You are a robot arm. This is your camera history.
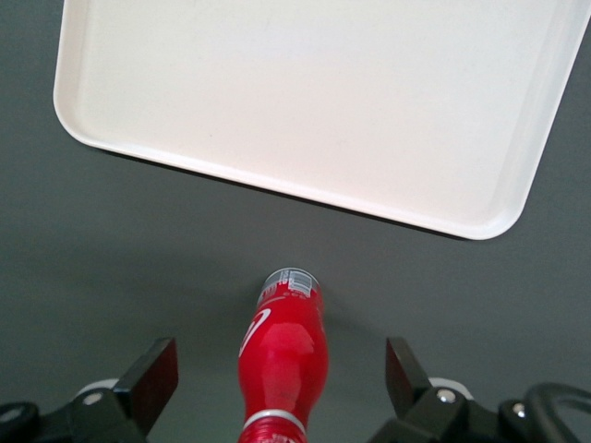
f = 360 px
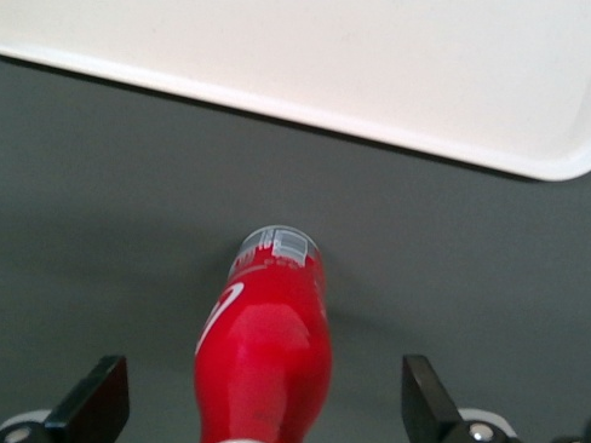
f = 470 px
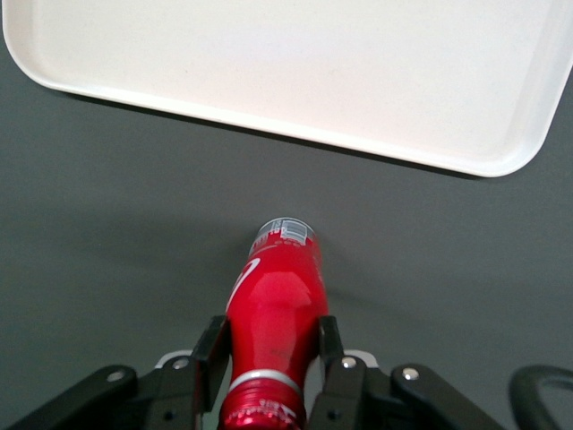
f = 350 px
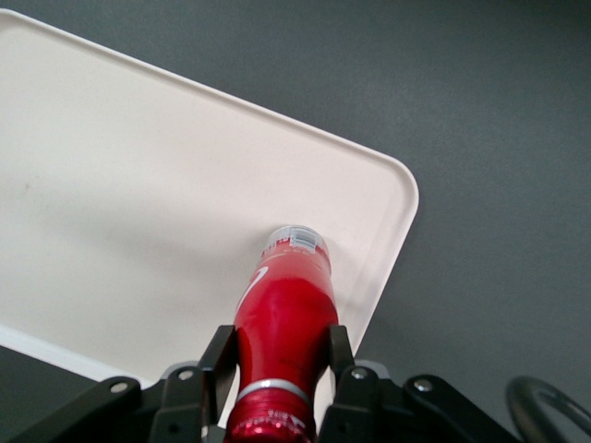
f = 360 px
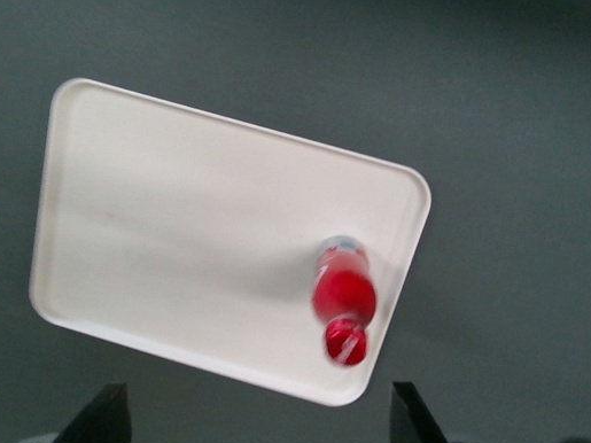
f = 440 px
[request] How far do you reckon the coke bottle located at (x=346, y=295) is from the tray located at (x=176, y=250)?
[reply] 8.4 inches
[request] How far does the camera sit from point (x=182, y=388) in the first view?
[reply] 12.7 inches
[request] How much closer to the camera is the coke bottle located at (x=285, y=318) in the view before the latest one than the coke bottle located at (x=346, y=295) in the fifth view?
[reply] 6.8 inches
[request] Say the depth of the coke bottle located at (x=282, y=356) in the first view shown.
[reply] 7.3 inches
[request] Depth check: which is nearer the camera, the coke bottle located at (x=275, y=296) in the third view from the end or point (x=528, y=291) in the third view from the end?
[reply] the coke bottle located at (x=275, y=296) in the third view from the end
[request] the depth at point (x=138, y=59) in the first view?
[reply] 10.9 inches
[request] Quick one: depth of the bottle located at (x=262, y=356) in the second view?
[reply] 6.2 inches
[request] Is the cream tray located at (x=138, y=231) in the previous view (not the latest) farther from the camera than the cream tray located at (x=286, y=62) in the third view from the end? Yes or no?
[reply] yes
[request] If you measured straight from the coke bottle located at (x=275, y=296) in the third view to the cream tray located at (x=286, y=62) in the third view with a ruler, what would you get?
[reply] 6.5 inches
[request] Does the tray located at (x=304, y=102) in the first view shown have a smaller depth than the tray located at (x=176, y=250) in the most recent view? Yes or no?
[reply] yes
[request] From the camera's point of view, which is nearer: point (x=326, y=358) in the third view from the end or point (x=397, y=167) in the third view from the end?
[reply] point (x=326, y=358) in the third view from the end
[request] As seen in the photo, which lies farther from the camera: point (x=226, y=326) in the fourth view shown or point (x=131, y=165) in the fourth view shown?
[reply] point (x=131, y=165) in the fourth view shown
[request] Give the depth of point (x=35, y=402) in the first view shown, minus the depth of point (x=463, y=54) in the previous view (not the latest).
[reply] 2.0 inches
